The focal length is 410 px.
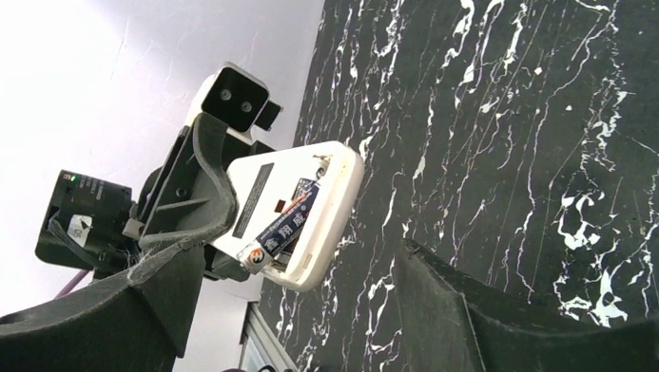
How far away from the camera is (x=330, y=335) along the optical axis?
1.872ft

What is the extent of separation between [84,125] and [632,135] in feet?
2.345

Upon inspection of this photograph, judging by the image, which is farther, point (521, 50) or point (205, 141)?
point (521, 50)

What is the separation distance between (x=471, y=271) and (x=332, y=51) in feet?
1.559

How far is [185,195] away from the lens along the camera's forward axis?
0.831ft

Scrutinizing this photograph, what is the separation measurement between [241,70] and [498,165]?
0.782 feet

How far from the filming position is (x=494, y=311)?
78 mm

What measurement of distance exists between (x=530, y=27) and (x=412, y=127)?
0.528 ft

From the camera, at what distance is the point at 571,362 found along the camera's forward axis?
0.161 ft

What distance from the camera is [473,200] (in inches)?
15.45

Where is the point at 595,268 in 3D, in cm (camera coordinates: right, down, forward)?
(18.5, 5.7, 28.7)

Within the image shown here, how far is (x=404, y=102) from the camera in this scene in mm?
514

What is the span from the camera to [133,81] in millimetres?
680

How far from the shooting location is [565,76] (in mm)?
334

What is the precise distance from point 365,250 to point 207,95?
0.304m

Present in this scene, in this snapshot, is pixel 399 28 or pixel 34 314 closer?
pixel 34 314

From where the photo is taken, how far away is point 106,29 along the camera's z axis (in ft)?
2.131

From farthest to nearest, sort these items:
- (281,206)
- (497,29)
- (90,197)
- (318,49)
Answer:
1. (318,49)
2. (497,29)
3. (90,197)
4. (281,206)

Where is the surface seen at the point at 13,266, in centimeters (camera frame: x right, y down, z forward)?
(-51.5, 13.1, 64.7)

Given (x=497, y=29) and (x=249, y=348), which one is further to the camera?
(x=249, y=348)

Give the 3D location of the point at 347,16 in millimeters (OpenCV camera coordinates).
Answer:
(29, -281, 692)

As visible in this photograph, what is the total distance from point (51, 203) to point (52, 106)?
451 mm

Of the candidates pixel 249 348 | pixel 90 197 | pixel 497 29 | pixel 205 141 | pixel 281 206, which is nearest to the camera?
pixel 281 206
